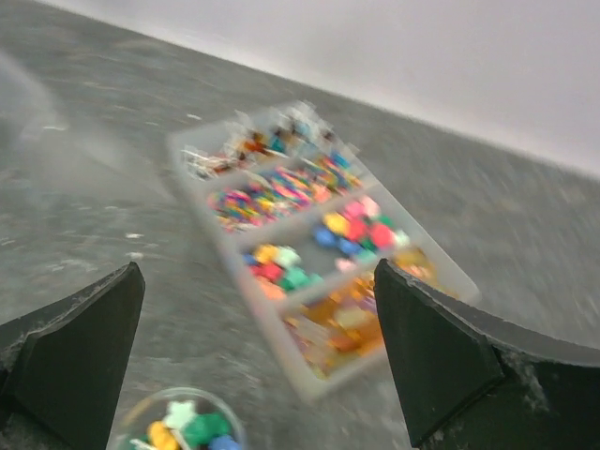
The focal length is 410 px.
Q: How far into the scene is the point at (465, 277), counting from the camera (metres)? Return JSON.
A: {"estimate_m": 0.371}
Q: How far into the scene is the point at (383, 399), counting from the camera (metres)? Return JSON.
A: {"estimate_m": 0.342}
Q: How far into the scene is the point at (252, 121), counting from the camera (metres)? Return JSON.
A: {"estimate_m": 0.471}
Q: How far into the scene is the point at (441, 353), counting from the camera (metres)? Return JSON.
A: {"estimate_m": 0.097}
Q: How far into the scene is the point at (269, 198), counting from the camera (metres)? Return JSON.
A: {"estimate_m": 0.411}
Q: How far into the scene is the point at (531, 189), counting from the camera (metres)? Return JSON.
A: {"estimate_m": 0.545}
